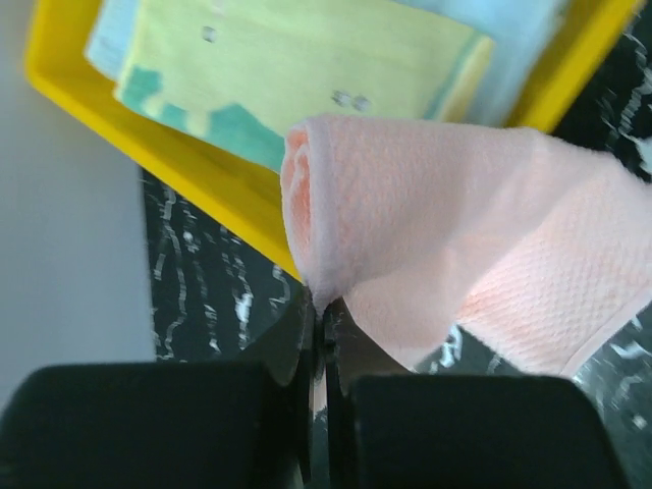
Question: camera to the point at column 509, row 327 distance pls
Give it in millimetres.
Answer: About 187 mm.

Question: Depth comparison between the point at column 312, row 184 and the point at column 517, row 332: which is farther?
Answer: The point at column 517, row 332.

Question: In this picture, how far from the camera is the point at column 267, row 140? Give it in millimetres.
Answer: About 266 mm.

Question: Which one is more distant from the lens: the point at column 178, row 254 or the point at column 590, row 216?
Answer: The point at column 178, row 254.

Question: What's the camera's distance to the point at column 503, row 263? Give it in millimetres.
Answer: About 185 mm.

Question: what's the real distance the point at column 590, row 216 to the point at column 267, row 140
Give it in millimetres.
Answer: About 192 mm.

